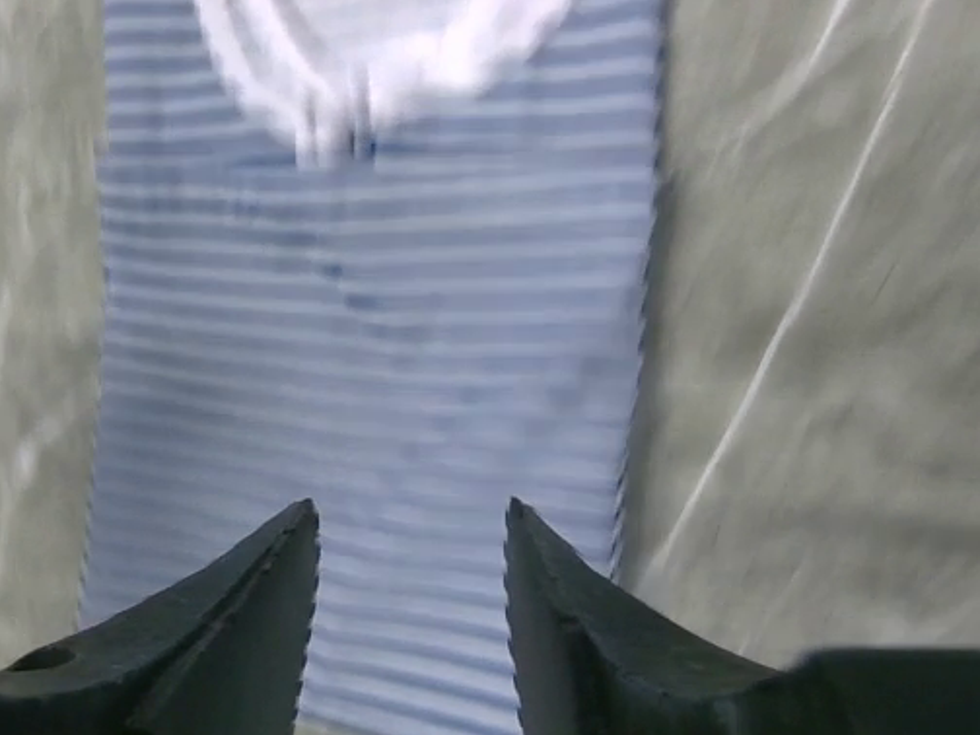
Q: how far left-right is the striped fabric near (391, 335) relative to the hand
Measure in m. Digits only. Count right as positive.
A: -0.011
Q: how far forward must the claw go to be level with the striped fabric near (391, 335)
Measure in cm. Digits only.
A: 10.9
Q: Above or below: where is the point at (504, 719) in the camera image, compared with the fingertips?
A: below
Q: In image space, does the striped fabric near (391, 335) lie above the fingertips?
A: yes
